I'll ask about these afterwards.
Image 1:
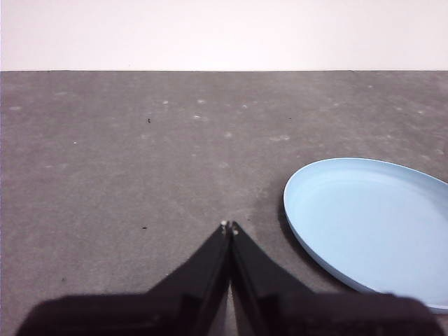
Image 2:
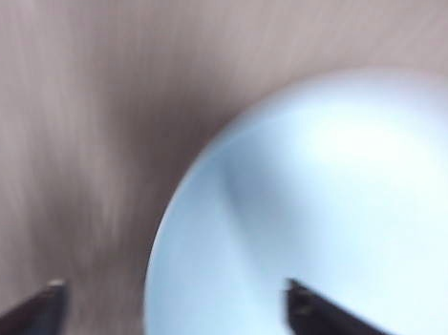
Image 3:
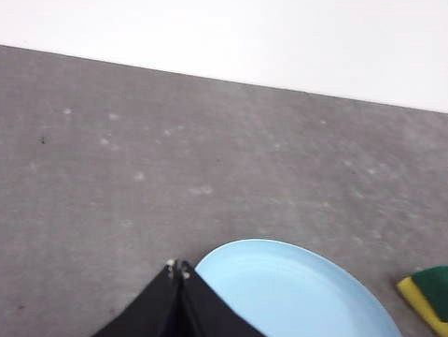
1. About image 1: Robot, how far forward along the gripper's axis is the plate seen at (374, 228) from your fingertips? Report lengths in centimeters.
15.9 centimetres
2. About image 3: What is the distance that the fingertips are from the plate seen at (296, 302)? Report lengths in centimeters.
31.8 centimetres
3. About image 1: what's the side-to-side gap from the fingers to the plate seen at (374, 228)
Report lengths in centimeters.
14.3 centimetres to the right
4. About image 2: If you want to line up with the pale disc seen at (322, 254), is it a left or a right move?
Right
